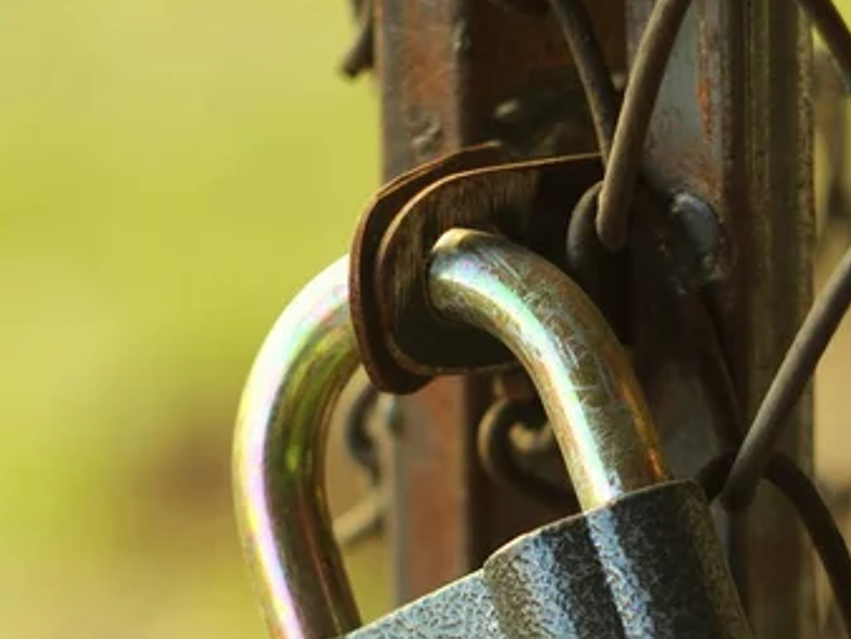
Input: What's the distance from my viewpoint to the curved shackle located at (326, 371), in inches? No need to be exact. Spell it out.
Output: eighteen inches
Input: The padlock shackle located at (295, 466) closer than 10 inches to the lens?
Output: no
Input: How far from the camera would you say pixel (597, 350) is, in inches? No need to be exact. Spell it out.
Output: seventeen inches
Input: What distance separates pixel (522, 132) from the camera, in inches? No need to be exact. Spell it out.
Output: twenty inches
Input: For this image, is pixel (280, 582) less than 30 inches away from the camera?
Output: yes
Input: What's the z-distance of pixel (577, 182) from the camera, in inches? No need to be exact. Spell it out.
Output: eighteen inches
